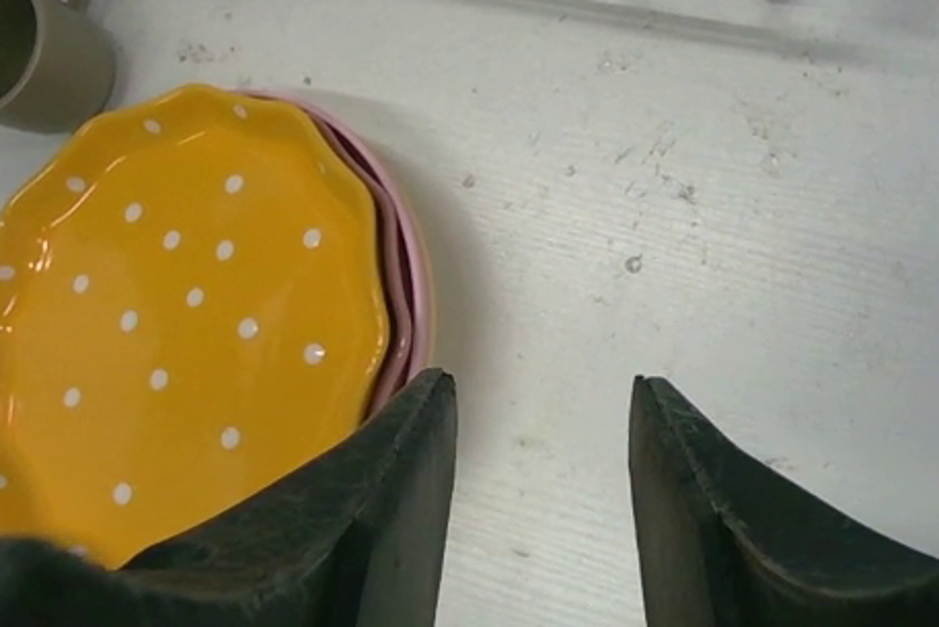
**From the camera's view, to sweep the cup away from the gripper, do you sweep to the right?**
no

**Would turning the camera to the left make the scalloped orange-yellow dotted plate @ (x=173, y=319) drift toward the edge of the frame?**
no

